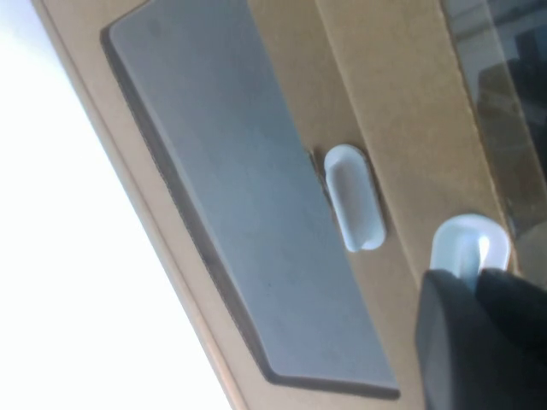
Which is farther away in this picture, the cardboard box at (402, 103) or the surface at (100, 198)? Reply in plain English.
the surface at (100, 198)

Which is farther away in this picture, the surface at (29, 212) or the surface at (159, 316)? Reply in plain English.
the surface at (159, 316)

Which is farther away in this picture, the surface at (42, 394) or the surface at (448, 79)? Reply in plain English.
the surface at (42, 394)

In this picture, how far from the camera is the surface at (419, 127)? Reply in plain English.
The depth is 11.5cm.

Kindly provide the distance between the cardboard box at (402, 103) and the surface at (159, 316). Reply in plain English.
The distance is about 18.7cm.

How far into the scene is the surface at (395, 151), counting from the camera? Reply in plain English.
12.0cm or so.

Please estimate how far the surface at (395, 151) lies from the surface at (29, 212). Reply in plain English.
Around 16.6cm, point to point.

